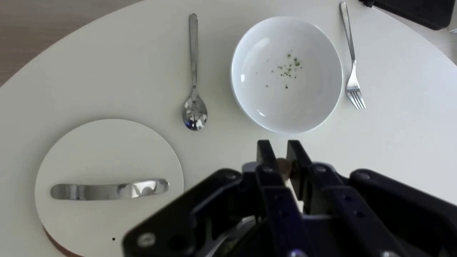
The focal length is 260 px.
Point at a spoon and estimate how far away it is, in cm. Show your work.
Location: (194, 112)
Edge pixels: (194, 13), (194, 130)
Span in pixels = 130 − 13 = 117 px
True span ≈ 18.8 cm
Distance = focal length × true span ÷ span in pixels = 260 × 18.8 ÷ 117 = 41.8 cm
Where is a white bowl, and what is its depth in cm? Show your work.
Location: (250, 96)
Edge pixels: (245, 33), (328, 117)
Span in pixels = √((328 − 245)² + (117 − 33)²) = 118 px
True span ≈ 18.0 cm
Distance = focal length × true span ÷ span in pixels = 260 × 18.0 ÷ 118 = 39.7 cm
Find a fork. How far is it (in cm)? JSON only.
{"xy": [353, 82], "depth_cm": 47.1}
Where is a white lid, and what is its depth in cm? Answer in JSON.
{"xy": [107, 153], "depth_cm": 38.9}
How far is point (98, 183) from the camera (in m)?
0.385
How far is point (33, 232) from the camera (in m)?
0.381
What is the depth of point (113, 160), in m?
0.391
